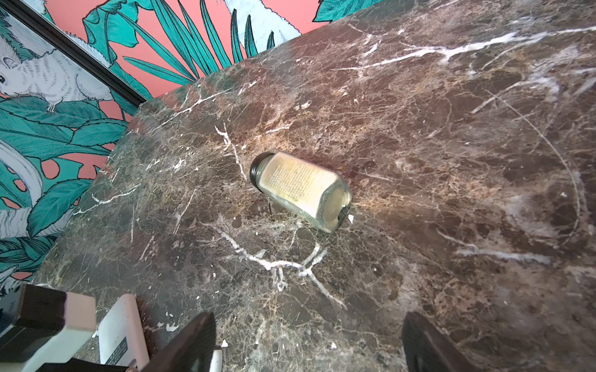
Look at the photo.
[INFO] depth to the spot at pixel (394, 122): 0.235 meters
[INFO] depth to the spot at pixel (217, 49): 0.556 meters
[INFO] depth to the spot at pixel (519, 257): 0.140 meters
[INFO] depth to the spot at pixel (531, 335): 0.123 meters
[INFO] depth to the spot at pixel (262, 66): 0.445 meters
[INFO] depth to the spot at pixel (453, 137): 0.197 meters
